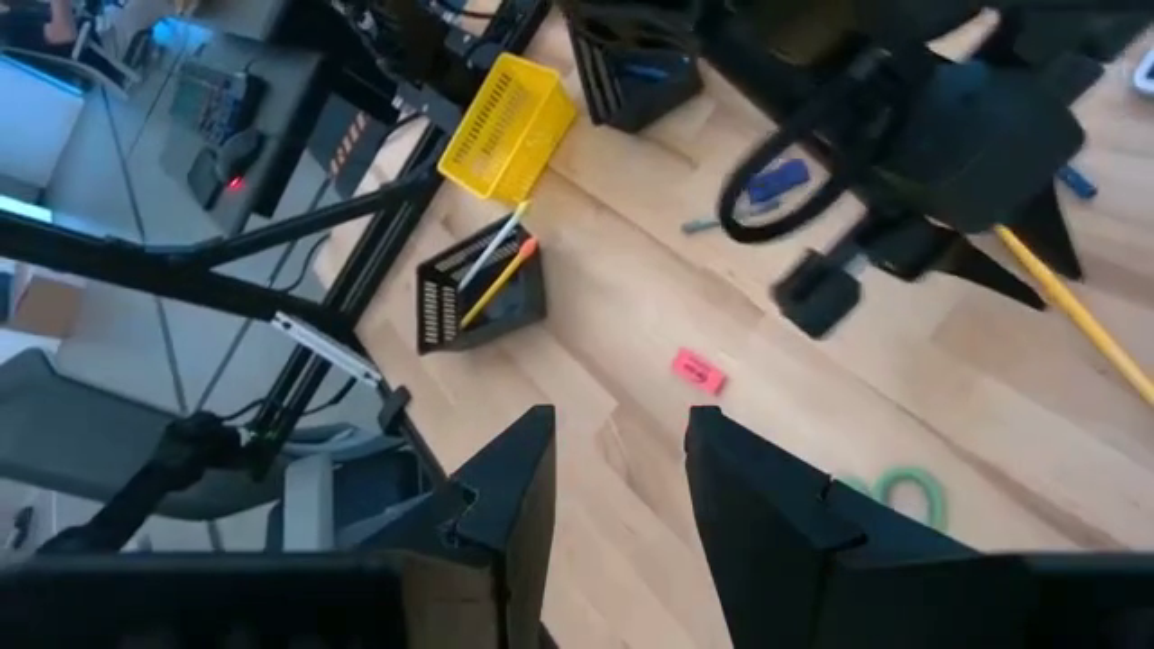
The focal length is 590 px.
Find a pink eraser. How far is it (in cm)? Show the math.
Location: (695, 370)
Edges: (677, 358), (721, 386)
Apparent span = sqrt((721 - 677)**2 + (386 - 358)**2) = 52 px
Real span ~ 4.4 cm
Distance = focal length * real span / apparent span = 590 * 4.4 / 52 = 49.9 cm
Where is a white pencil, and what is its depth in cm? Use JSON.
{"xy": [514, 219], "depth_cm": 58.2}
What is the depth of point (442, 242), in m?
0.744
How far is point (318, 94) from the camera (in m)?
1.008
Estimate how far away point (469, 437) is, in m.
0.631
